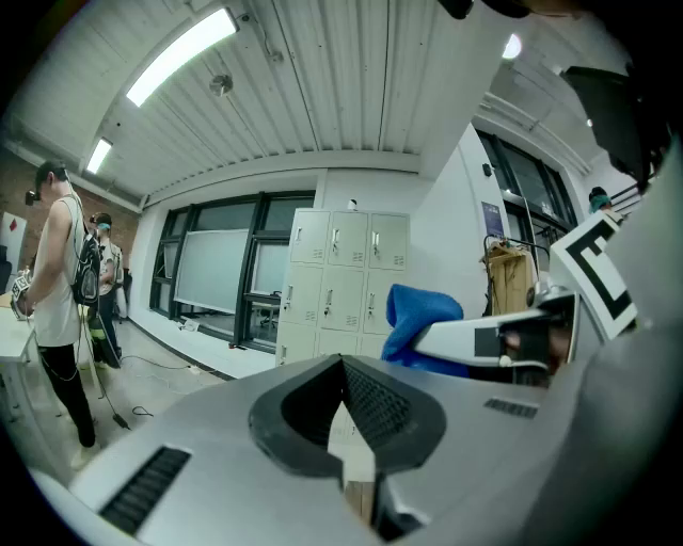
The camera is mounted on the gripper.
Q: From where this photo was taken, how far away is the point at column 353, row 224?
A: 117.8 cm
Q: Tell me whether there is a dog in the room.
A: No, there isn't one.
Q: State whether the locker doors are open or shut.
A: Shut
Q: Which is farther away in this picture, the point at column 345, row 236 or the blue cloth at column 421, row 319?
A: the point at column 345, row 236
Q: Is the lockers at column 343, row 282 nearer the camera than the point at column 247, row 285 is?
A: yes
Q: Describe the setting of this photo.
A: It is an indoor workspace with white walls, a ribbed ceiling, dark-framed windows and people standing at the left.
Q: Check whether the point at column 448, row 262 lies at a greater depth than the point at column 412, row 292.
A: yes
